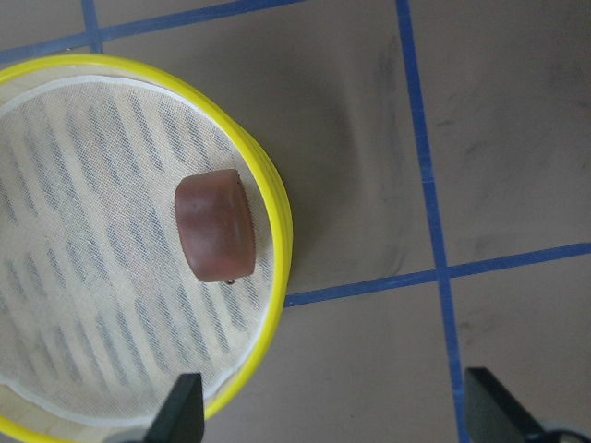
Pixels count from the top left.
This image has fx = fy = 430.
depth diff pixel x=517, y=35 - pixel x=248, y=273:
8.4 centimetres
depth reading for pixel x=458, y=222:
34.3 centimetres
farther one between pixel x=85, y=219 and pixel x=176, y=17:
pixel x=176, y=17
pixel x=526, y=336 depth (from camera):
35.1 centimetres
